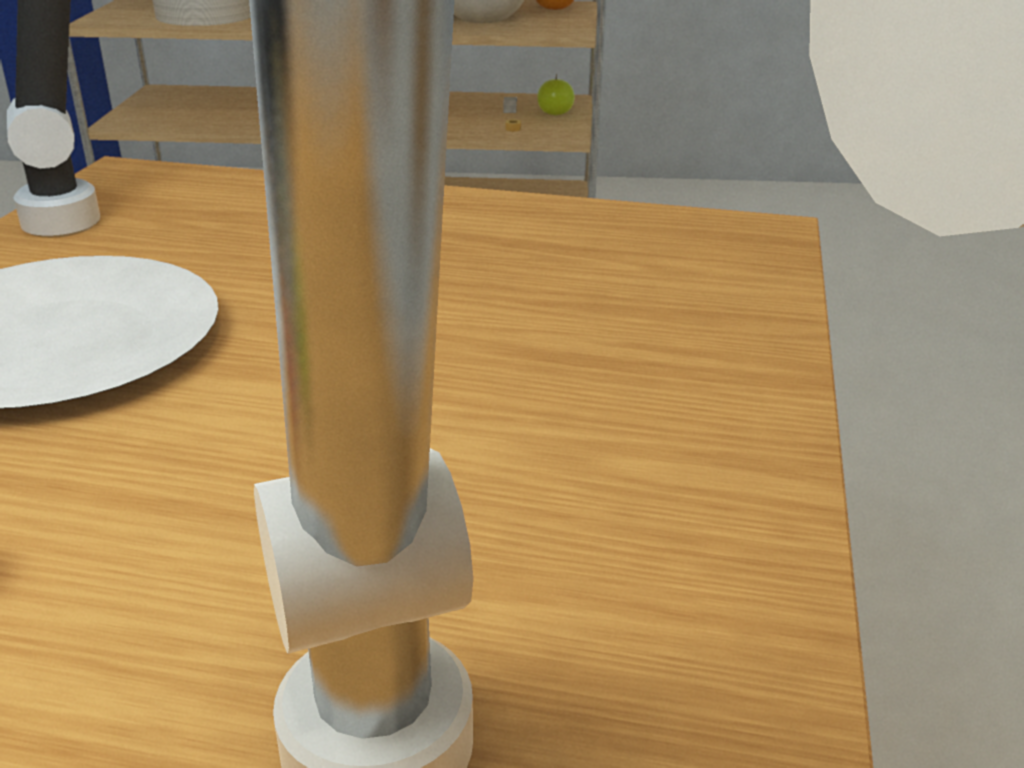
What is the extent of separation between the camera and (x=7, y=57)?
205.8 centimetres

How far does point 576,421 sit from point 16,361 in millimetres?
400

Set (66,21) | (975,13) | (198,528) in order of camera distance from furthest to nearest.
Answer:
(66,21), (198,528), (975,13)

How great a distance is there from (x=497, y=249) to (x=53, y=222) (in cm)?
39.7

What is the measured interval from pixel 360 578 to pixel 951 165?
0.888ft

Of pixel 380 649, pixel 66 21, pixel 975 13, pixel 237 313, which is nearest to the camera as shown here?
pixel 975 13

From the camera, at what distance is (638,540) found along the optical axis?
1.908 ft

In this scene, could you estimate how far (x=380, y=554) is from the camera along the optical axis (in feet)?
1.200

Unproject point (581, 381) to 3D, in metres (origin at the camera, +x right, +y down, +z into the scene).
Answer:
(0.049, -0.002, 0.729)

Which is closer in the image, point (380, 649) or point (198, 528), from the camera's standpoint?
point (380, 649)

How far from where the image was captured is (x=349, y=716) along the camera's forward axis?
16.31 inches

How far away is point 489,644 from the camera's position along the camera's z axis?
51.2cm

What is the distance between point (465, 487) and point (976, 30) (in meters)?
0.506

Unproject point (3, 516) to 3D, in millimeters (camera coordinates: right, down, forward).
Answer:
(-291, 76, 594)

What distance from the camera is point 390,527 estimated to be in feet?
1.173

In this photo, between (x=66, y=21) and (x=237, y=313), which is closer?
(x=237, y=313)

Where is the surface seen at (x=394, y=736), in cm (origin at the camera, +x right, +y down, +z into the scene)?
(-4.8, 14.3, 42.0)

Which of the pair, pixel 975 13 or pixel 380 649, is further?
pixel 380 649

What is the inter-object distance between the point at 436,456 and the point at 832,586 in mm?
263

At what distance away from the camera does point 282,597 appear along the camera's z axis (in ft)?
1.180

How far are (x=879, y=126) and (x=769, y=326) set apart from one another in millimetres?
663

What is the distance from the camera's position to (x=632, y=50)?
2.971 meters

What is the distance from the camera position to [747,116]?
3051 mm
